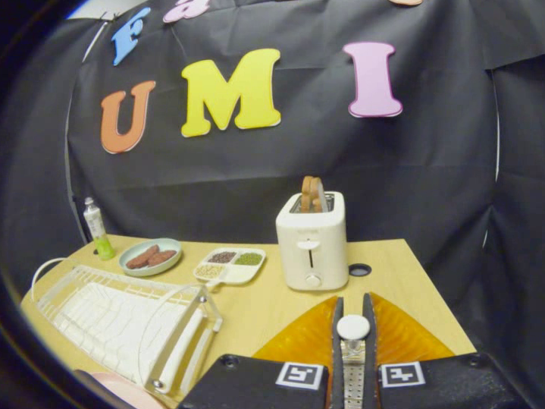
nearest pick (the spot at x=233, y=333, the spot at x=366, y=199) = the spot at x=233, y=333
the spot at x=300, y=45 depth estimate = 24.4 inches
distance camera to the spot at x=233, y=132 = 28.7 inches
